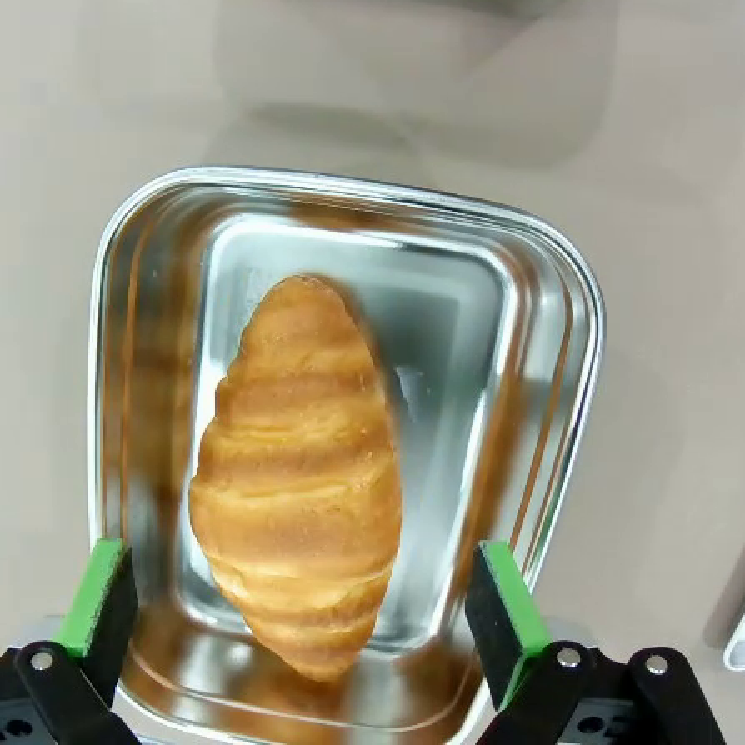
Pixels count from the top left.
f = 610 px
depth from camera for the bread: The distance between the camera and the bread comes out to 0.17 meters.
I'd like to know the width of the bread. The bread is approximately 0.06 meters in width.
